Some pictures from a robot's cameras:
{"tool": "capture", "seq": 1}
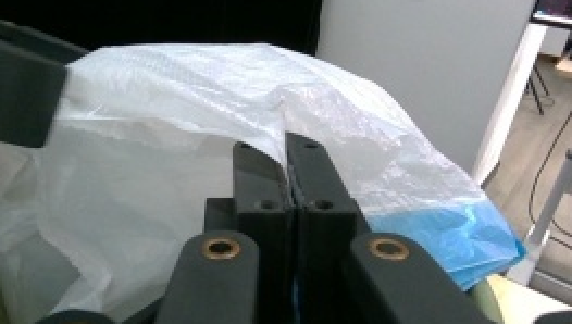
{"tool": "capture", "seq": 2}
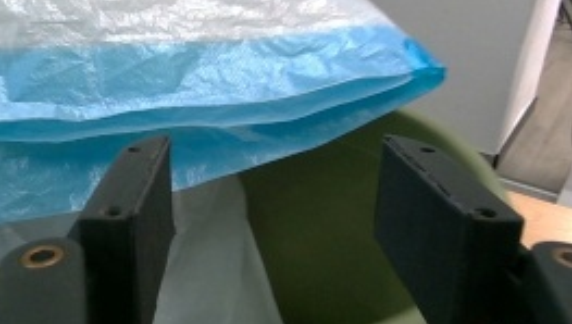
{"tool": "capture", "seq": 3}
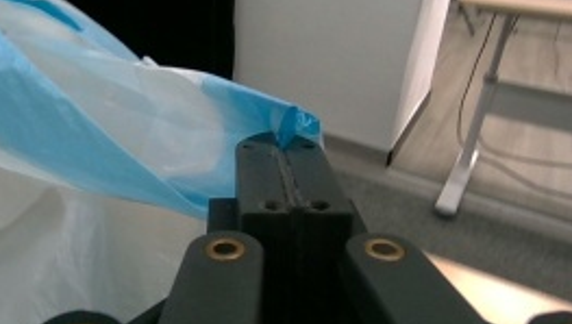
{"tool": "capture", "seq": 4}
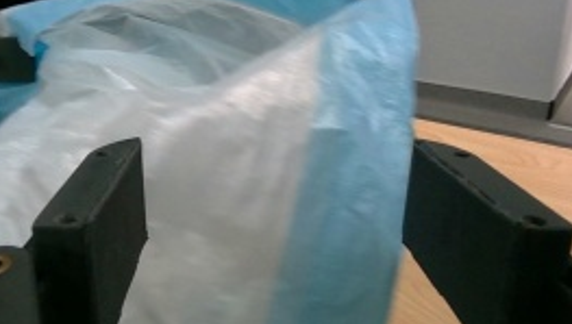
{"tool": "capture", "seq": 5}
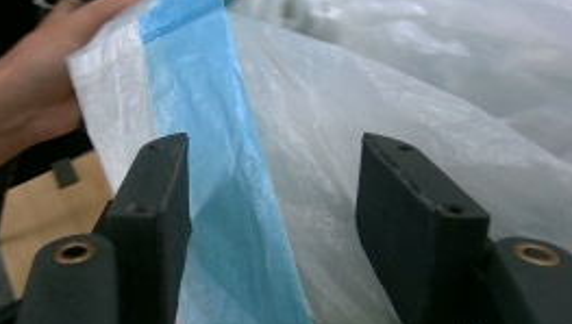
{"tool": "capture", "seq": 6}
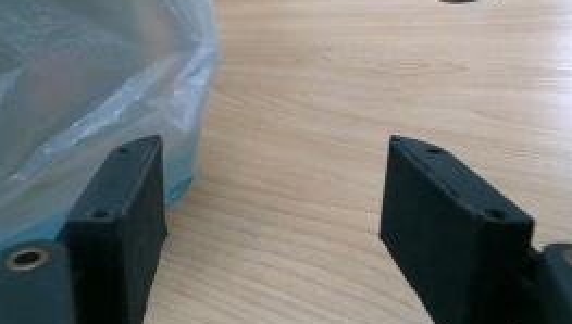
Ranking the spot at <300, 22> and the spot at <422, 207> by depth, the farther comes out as the spot at <300, 22>.
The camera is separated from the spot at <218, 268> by 0.8ft.
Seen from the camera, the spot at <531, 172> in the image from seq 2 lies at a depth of 6.2ft.
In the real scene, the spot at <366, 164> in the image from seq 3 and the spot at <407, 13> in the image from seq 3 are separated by 2.0ft, point to point.
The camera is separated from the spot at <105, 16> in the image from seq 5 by 0.8ft.
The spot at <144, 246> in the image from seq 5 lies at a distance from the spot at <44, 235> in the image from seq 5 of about 1.2ft.
